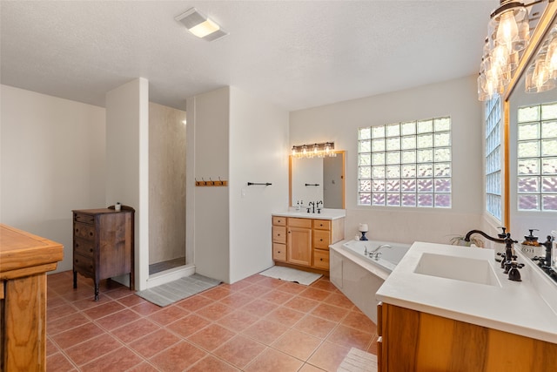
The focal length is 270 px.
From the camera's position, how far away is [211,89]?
12.0 feet

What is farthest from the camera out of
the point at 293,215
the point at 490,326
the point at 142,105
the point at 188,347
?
the point at 293,215

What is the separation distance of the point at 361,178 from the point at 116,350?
11.4 feet

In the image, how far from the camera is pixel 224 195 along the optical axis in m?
3.57

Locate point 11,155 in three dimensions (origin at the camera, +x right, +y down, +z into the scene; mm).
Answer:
(-3468, -396, 3533)

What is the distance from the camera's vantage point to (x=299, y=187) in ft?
15.1

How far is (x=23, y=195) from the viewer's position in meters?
3.63

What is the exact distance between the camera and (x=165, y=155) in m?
4.49

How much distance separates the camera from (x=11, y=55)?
2.67 metres

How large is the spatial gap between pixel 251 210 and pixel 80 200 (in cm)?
266

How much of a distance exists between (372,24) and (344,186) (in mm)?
2396

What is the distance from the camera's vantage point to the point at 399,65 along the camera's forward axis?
114 inches

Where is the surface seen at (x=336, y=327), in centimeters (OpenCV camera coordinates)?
(52, 127, 245)

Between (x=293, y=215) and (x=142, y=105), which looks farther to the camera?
(x=293, y=215)

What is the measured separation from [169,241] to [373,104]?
387 centimetres

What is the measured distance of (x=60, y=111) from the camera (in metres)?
3.95

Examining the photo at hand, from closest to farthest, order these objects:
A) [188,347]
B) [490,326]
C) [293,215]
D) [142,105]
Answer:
[490,326] → [188,347] → [142,105] → [293,215]

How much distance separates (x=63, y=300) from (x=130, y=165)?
1639 millimetres

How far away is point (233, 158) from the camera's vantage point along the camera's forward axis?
359cm

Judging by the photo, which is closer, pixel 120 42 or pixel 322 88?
pixel 120 42

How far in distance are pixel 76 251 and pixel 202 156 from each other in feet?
6.31

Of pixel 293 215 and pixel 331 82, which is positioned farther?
pixel 293 215

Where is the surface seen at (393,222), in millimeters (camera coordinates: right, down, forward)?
(1583, 502, 3730)
